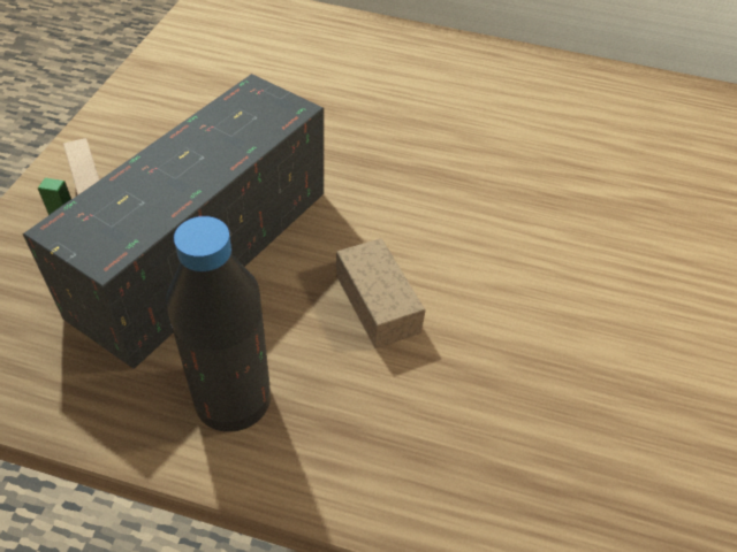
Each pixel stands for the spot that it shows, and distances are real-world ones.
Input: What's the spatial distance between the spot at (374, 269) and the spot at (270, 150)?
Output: 12.7 cm.
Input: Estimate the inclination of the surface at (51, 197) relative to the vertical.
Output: 0 degrees.
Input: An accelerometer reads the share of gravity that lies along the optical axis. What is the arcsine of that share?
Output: 50 degrees.
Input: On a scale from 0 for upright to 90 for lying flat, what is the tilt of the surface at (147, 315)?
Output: 0 degrees.
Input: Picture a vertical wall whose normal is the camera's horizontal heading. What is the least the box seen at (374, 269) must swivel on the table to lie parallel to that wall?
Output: 66 degrees.
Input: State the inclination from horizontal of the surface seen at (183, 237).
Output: 0 degrees.
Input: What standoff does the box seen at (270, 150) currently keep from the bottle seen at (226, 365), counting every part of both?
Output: 4.8 cm.
